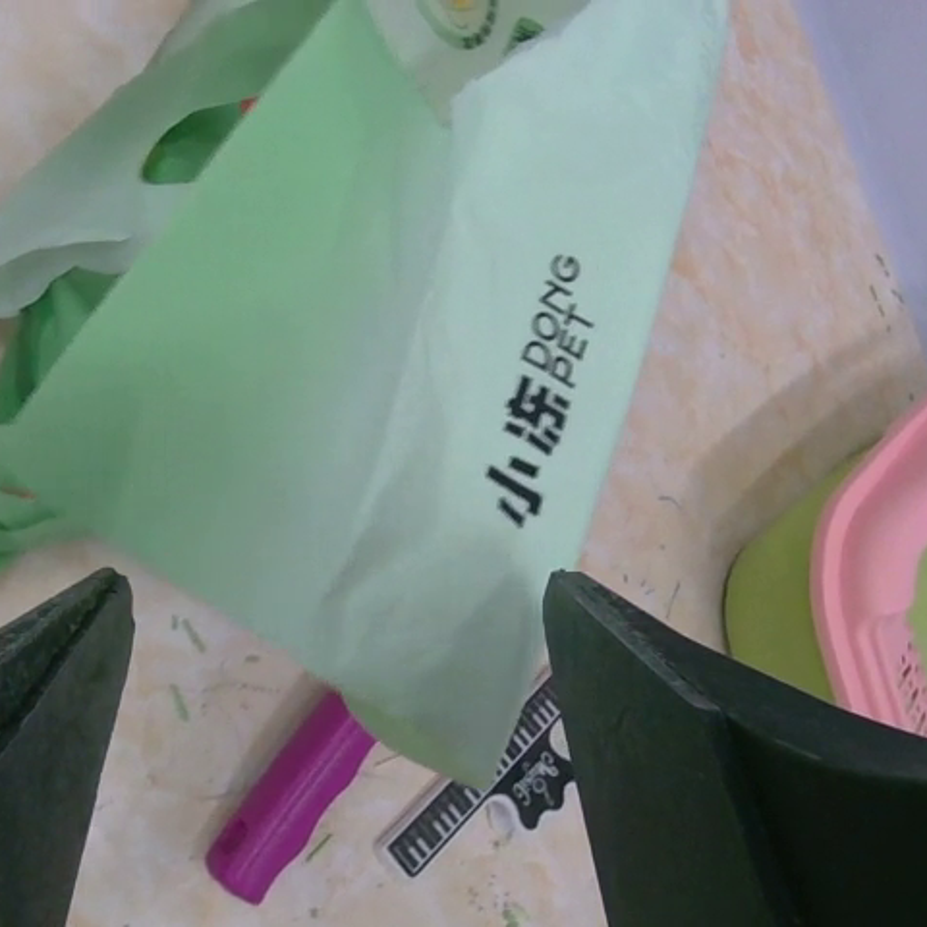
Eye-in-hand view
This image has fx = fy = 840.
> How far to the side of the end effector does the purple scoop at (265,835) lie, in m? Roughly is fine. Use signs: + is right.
-0.03
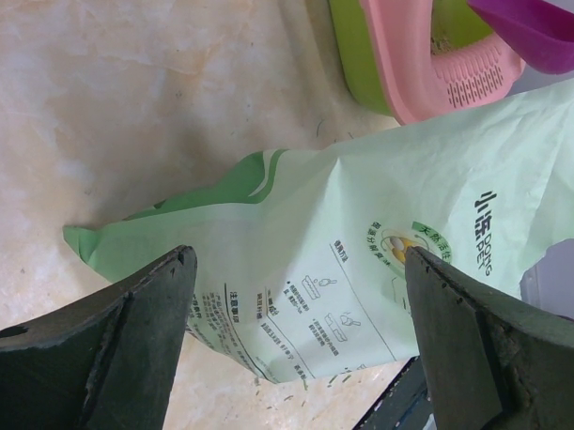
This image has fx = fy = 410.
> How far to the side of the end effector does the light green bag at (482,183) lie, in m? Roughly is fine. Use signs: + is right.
+0.09
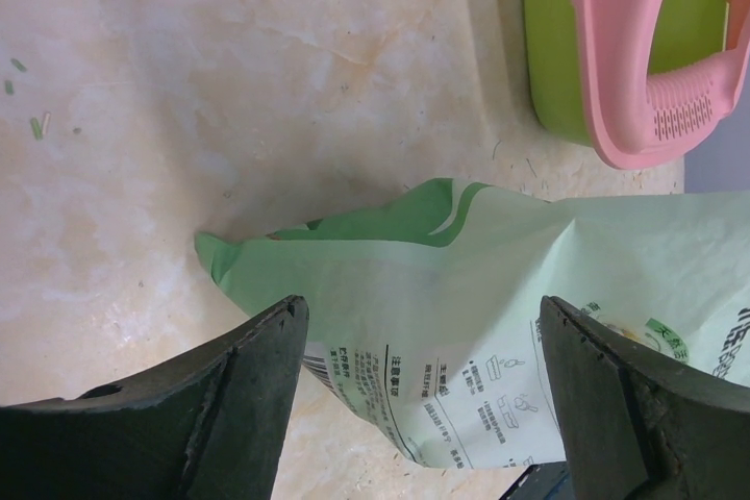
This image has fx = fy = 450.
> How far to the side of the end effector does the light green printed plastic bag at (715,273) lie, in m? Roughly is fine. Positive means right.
+0.11
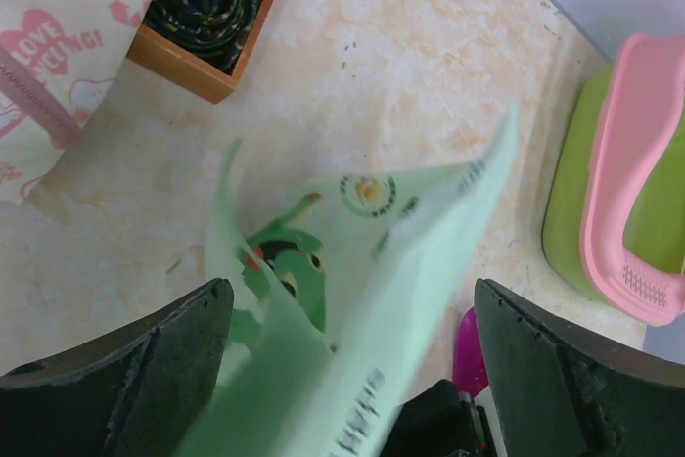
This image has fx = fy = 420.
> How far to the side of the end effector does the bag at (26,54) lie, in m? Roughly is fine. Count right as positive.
-0.17
